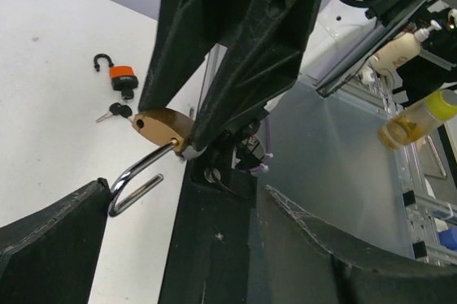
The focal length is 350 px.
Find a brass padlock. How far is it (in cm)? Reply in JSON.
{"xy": [163, 124], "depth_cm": 17.9}
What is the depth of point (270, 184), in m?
0.66
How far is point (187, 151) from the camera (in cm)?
18.6
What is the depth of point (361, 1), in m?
0.47
